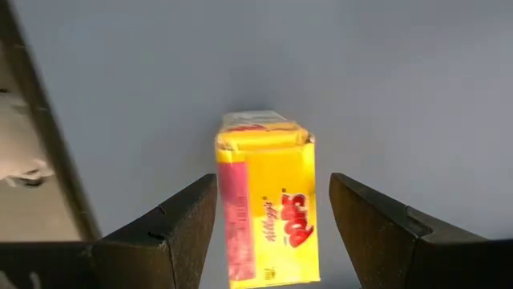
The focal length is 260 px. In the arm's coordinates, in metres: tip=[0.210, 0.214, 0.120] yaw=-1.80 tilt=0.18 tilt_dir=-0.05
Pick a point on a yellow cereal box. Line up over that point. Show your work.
Yellow cereal box: at (264, 144)
Going straight down, the gripper lands at: (280, 186)
Error right in the picture ≈ -0.006 m
Error up in the picture ≈ 0.018 m
Picture right, in the arm's axes = (cos(yaw), sin(yaw)) = (cos(-1.80), sin(-1.80)) = (-0.227, -0.974)
Picture up, in the arm's axes = (-sin(yaw), cos(yaw)) = (0.974, -0.227)
Move = error right · picture right + error up · picture up = -0.006 · (-0.227, -0.974) + 0.018 · (0.974, -0.227) = (0.019, 0.002) m
New position = tip + move = (0.210, 0.214) + (0.019, 0.002) = (0.229, 0.216) m
Distance to move = √(0.019² + 0.002²) = 0.019 m
Lined up before moving (within 0.02 m)? 0.019 < 0.02, so yes
